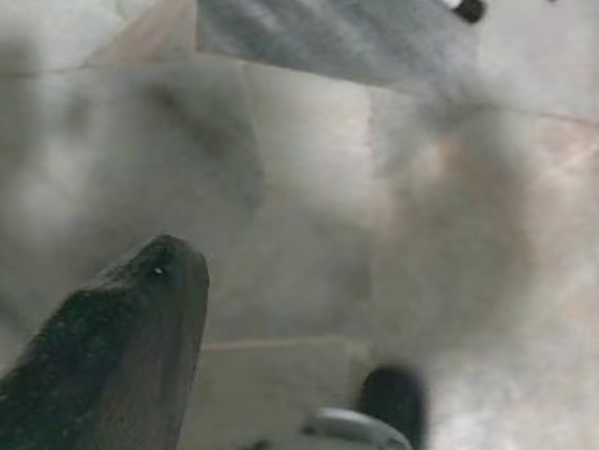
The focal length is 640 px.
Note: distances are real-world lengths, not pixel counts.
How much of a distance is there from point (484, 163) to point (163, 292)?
62.6 centimetres

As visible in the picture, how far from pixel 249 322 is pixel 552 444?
12.81 inches

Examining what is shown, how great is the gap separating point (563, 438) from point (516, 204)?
0.781ft

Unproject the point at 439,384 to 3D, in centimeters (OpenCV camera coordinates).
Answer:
(14.0, 16.0, 63.2)

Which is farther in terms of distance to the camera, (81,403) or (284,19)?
(284,19)

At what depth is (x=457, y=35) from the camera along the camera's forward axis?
2.268 ft

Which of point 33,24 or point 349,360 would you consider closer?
point 349,360

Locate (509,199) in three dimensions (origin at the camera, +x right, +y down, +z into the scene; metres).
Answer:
(0.221, -0.027, 0.655)

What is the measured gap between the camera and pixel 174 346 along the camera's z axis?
0.085 meters

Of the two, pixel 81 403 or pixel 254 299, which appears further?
pixel 254 299

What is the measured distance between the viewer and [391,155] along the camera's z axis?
679 millimetres

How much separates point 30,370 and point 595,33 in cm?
73.4

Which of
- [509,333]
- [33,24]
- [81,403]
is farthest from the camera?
[33,24]

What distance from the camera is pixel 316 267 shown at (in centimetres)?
66.9

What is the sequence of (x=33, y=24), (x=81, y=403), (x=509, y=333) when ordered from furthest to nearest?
(x=33, y=24) > (x=509, y=333) > (x=81, y=403)

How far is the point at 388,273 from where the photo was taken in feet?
2.160

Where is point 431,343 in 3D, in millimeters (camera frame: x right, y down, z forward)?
(134, 120, 639)

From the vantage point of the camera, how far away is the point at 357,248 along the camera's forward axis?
667 millimetres

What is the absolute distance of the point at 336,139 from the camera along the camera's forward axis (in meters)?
0.690

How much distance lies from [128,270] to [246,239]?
601mm

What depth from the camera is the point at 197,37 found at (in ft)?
2.390

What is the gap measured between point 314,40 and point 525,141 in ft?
0.838

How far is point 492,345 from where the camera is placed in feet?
2.069
